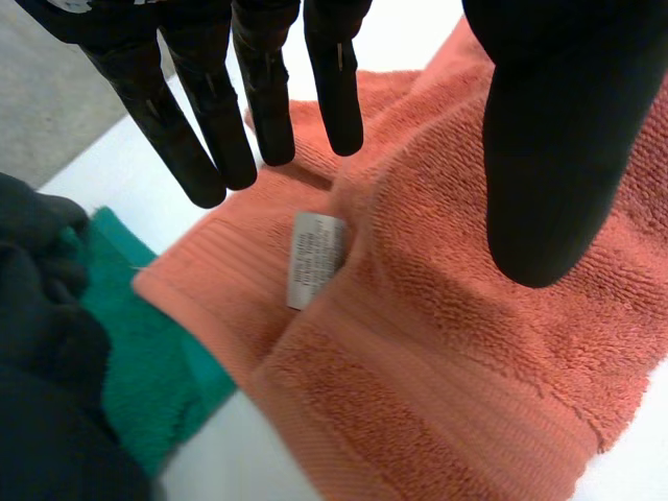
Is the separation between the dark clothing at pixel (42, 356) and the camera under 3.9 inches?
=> No
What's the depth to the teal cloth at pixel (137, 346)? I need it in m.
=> I'd estimate 0.234 meters.
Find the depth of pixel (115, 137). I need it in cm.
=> 50.0 centimeters, roughly.
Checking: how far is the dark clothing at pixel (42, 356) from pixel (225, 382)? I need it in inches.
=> My estimate is 3.4 inches.
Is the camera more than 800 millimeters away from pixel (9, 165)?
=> No
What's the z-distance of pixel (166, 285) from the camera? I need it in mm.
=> 253 millimeters or so.
